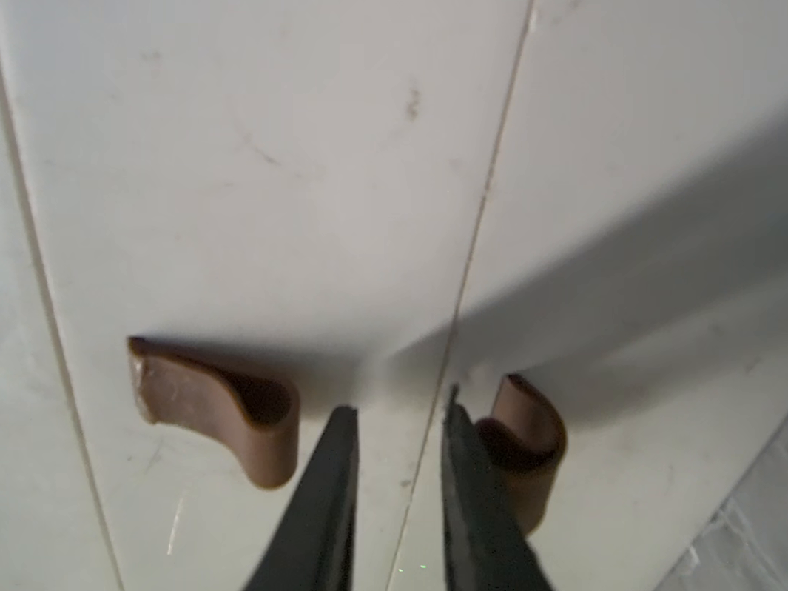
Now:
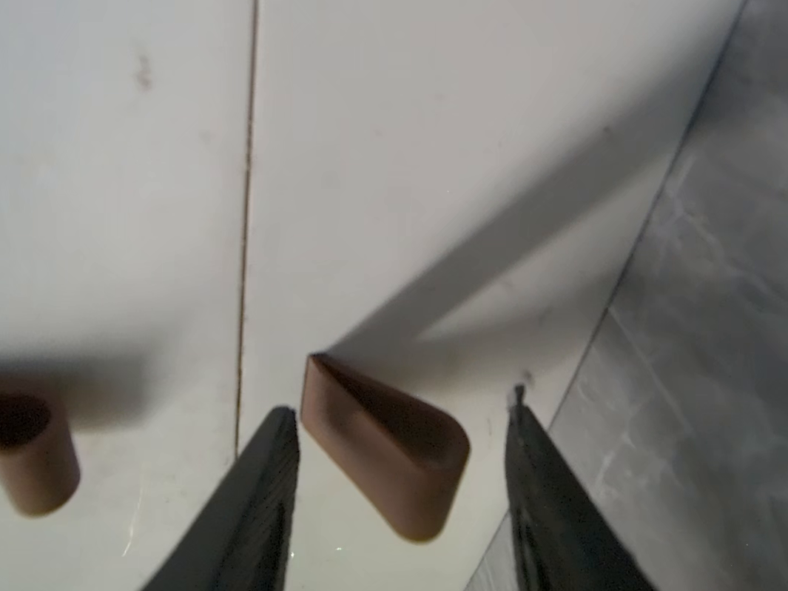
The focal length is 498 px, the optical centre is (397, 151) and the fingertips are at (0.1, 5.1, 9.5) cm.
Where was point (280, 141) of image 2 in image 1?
[516, 171]
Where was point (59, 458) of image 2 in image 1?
[291, 440]
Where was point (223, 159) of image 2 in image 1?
[466, 185]
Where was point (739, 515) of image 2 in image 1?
out of view
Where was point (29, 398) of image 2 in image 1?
[271, 382]
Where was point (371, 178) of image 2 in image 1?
[593, 209]
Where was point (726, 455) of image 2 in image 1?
out of view
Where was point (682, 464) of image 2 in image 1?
out of view
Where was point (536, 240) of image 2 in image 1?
[753, 285]
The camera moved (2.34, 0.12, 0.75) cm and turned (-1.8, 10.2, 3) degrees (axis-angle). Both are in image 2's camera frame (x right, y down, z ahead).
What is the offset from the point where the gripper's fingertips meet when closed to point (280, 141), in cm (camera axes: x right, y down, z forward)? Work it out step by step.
Same point in image 1: (516, 171)
Lens distortion: small
With the camera's turn undone = (516, 171) rotated by (1.8, -10.2, -3) degrees = (426, 151)
Disparity in x = 426 - 280 = 146 px
Pixels from centre = 426 - 397 = 29 px
Depth = (focal length * move right - pixels from centre * move ahead) / disparity = (498 * 2.34 - 29 * 0.75) / 146 = (1165.32 - 21.75) / 146 = 1143.57 / 146 = 7.8 cm
Right of the camera = (x - centre x) * depth / focal length = (280 - 397) * 7.8 / 498 = -1.8 cm
Down from the camera = (y - centre y) * depth / focal length = (141 - 151) * 7.8 / 498 = -0.2 cm
From the fingertips = (right, down, depth) - fingertips = (-1.8, -0.2, 7.8) - (0.1, 5.1, 9.5) = (-1.9, -5.3, -1.7) cm
Between the fingers? no
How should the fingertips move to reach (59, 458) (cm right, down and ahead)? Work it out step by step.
Same point in image 1: (291, 440)
Lens distortion: small
With the camera's turn undone = (291, 440) rotated by (1.8, -10.2, -3) degrees = (212, 442)
Disparity in x = 212 - 59 = 153 px
Pixels from centre = 212 - 397 = -185 px
Depth = (focal length * move right - pixels from centre * move ahead) / disparity = (498 * 2.34 - (-185) * 0.75) / 153 = (1165.32 - (-138.75)) / 153 = 1304.07 / 153 = 8.5 cm
Right of the camera ≈ -5.8 cm
Down from the camera ≈ 4.9 cm
From the fingertips = (right, down, depth) - fingertips = (-5.8, 4.9, 8.5) - (0.1, 5.1, 9.5) = (-5.9, -0.2, -1.0) cm
Between the fingers? no
